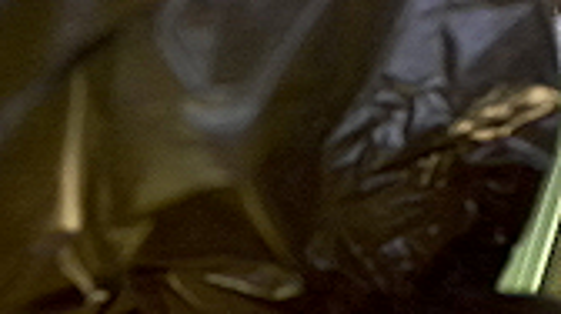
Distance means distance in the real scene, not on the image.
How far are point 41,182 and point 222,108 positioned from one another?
73 mm

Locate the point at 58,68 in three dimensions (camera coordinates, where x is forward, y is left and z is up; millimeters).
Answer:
(110, 81, 32)

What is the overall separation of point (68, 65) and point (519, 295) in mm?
150

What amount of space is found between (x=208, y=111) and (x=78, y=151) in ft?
0.170

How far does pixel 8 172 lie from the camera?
0.107 metres

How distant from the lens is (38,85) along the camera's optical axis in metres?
0.108

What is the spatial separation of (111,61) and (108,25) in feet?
0.044

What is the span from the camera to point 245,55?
0.130 meters

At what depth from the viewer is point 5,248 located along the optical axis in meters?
0.111

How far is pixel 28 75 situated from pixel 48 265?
0.233ft

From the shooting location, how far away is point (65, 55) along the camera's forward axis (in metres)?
0.110

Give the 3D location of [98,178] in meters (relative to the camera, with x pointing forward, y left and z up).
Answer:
(0.119, 0.072, -0.008)

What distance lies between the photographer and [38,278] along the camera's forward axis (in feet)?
0.375

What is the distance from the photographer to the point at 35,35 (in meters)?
0.106

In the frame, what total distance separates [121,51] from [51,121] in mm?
36

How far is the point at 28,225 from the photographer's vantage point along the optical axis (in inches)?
4.43

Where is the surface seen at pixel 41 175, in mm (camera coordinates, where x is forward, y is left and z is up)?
(111, 88, -7)

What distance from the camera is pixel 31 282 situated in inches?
4.47
